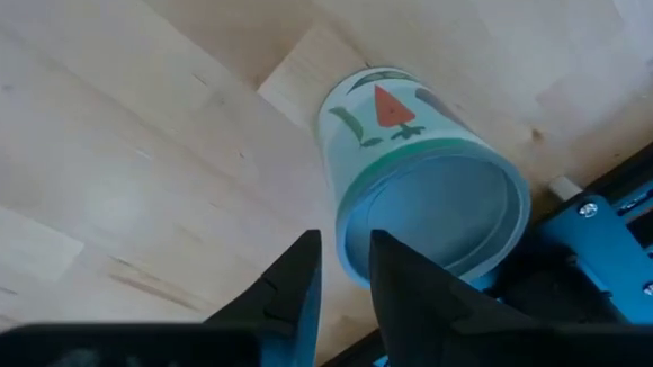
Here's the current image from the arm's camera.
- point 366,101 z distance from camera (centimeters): 14.7
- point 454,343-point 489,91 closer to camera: point 454,343
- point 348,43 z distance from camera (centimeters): 16.5
